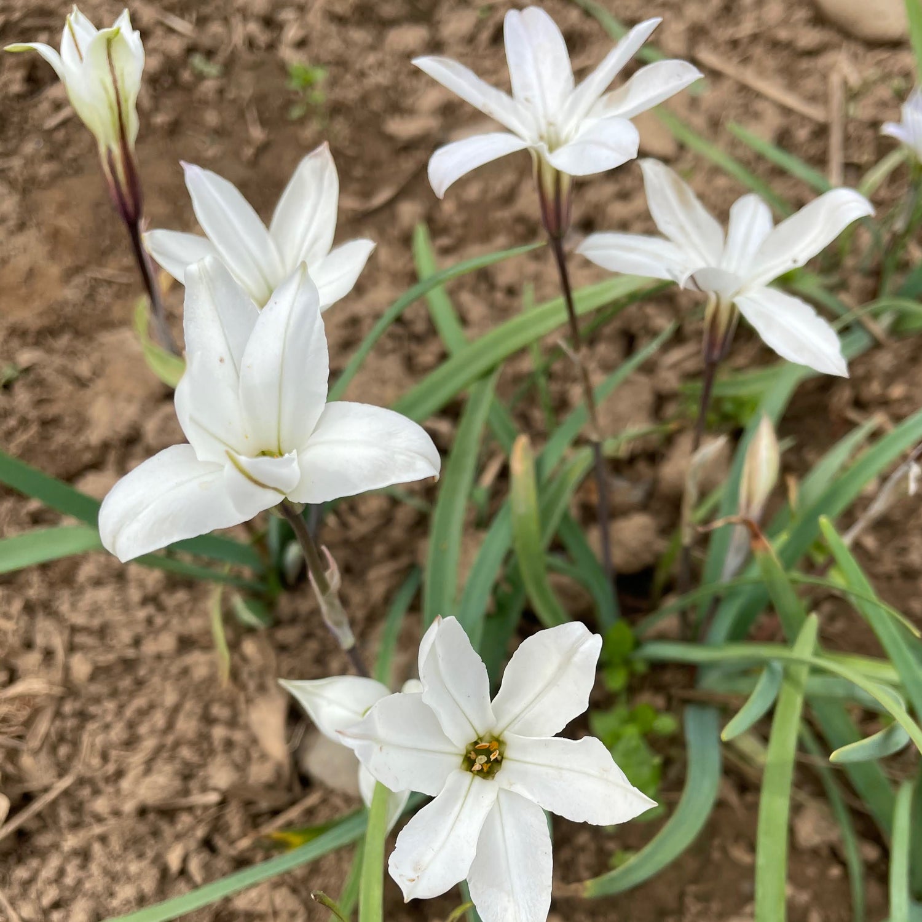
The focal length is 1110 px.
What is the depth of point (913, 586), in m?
0.22
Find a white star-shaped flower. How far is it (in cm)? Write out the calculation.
Pixel: (737, 259)
Edge pixels: (591, 234), (837, 337)
Span in pixels = sqrt((837 - 591)^2 + (337 - 234)^2) = 267 px
True span: about 4.0 cm
Distance from the camera = focal length * true span / span in pixels = 1110 * 4.0 / 267 = 16.6 cm
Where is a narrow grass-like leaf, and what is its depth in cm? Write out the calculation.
Pixel: (511, 342)
Edge pixels: (331, 397), (646, 278)
Span in pixels = sqrt((646 - 331)^2 + (397 - 278)^2) = 337 px
True span: about 6.0 cm
Distance from the camera = focal length * true span / span in pixels = 1110 * 6.0 / 337 = 19.8 cm
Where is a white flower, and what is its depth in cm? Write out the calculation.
Pixel: (257, 422)
Edge pixels: (102, 538), (326, 370)
Span in pixels = sqrt((326 - 102)^2 + (538 - 370)^2) = 280 px
True span: about 3.5 cm
Distance from the camera = focal length * true span / span in pixels = 1110 * 3.5 / 280 = 13.9 cm
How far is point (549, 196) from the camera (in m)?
0.16
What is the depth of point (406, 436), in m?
0.14
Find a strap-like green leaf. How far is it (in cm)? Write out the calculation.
Pixel: (453, 505)
Edge pixels: (428, 625), (494, 372)
Span in pixels = sqrt((494 - 428)^2 + (625 - 372)^2) = 261 px
True span: about 4.5 cm
Distance from the camera = focal length * true span / span in pixels = 1110 * 4.5 / 261 = 19.1 cm
